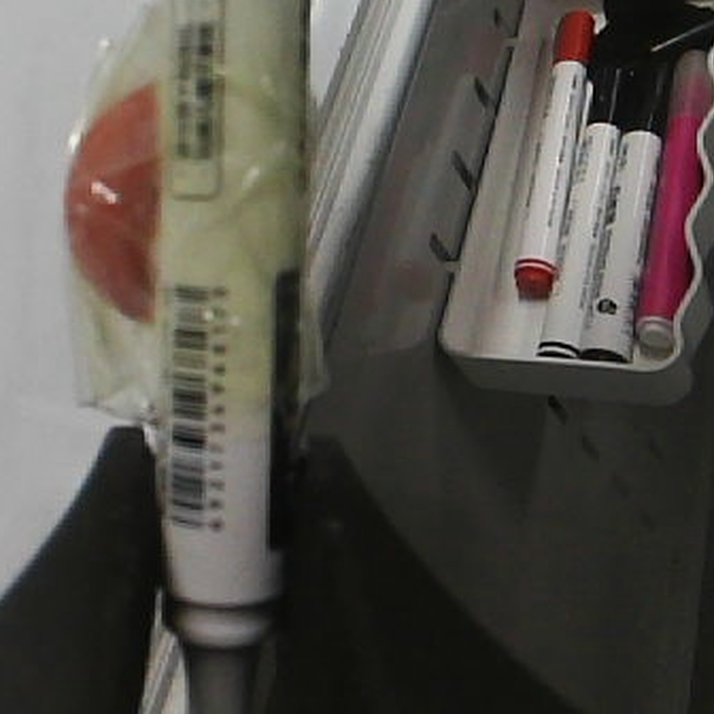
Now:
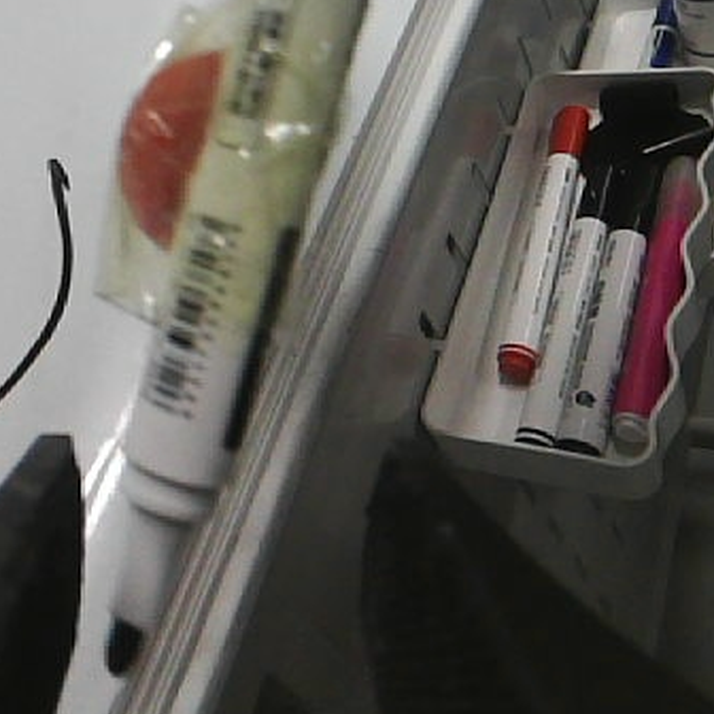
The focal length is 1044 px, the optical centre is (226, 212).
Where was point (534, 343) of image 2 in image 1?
[551, 255]
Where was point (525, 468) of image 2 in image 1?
[550, 383]
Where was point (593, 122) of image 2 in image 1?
[598, 25]
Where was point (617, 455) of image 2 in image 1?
[643, 361]
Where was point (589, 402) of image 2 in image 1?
[612, 310]
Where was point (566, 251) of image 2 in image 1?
[578, 160]
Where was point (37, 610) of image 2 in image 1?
on the gripper
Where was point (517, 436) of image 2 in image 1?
[539, 351]
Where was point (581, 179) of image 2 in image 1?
[589, 85]
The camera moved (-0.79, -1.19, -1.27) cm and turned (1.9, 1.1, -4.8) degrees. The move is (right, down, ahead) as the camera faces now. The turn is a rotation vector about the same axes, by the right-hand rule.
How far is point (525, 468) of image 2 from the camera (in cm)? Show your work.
Match in image 1: (550, 383)
Lens distortion: small
Corrected for the turn = (550, 383) rotated by (-1.9, -1.1, 4.8) degrees = (513, 443)
Parallax in y = 443 - 468 = -25 px
Pixels from centre = 443 - 212 = 231 px
Depth = (focal length × move down - pixels from centre × move ahead) / parallax = (1044 × (-1.19) - 231 × (-1.27)) / (-25) = (-1242.36 - (-293.37)) / (-25) = -948.99 / (-25) = 38.0 cm
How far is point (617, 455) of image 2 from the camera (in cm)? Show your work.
Match in image 1: (643, 361)
Lens distortion: small
Corrected for the turn = (643, 361) rotated by (-1.9, -1.1, 4.8) degrees = (607, 429)
Parallax in y = 429 - 455 = -26 px
Pixels from centre = 429 - 212 = 217 px
Depth = (focal length × move down - pixels from centre × move ahead) / parallax = (1044 × (-1.19) - 217 × (-1.27)) / (-26) = (-1242.36 - (-275.59)) / (-26) = -966.77 / (-26) = 37.2 cm
